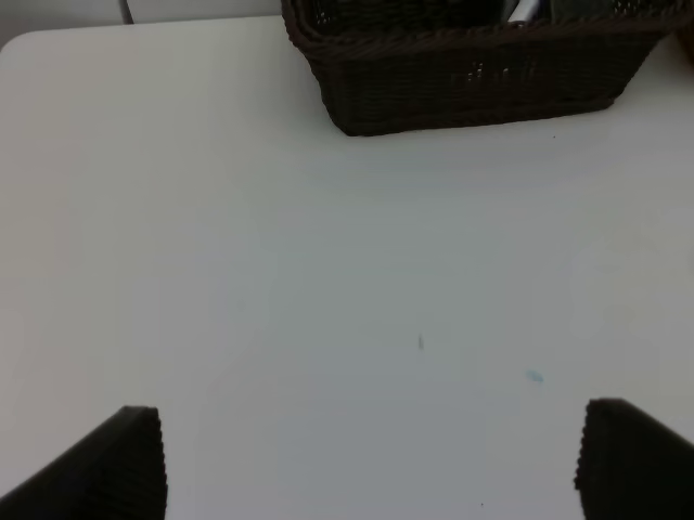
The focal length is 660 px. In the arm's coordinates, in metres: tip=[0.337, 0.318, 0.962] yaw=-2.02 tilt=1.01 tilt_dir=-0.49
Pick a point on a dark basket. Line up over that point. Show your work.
Dark basket: pixel (398, 65)
Spot straight below the gripper: below the picture
Gap right in the picture ≈ 0.045 m
Gap up in the picture ≈ 0.336 m
Picture right, in the arm's axes = (cos(yaw), sin(yaw)) = (cos(-2.02), sin(-2.02)) = (-0.434, -0.901)
Picture up, in the arm's axes = (-sin(yaw), cos(yaw)) = (0.901, -0.434)
Move = gap right × picture right + gap up × picture up = 0.045 × (-0.434, -0.901) + 0.336 × (0.901, -0.434) = (0.283, -0.186) m
Goal = tip + move = (0.337, 0.318) + (0.283, -0.186) = (0.620, 0.132) m
Length of the move = √(0.283² + (-0.186)²) = 0.339 m
Already lined up (within 0.02 m)? 0.339 ≥ 0.02, so no
